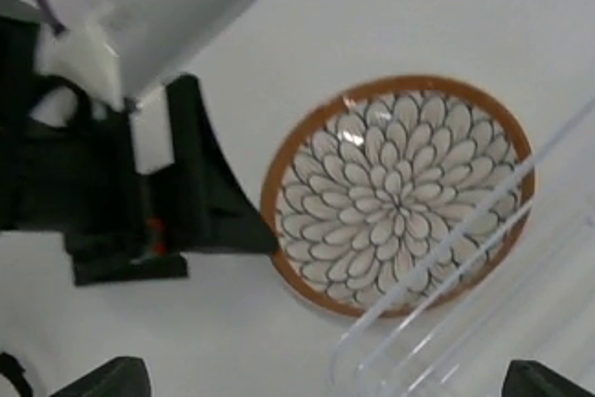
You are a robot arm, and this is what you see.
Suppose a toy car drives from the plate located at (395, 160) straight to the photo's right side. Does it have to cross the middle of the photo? no
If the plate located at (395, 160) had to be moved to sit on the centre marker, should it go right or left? left
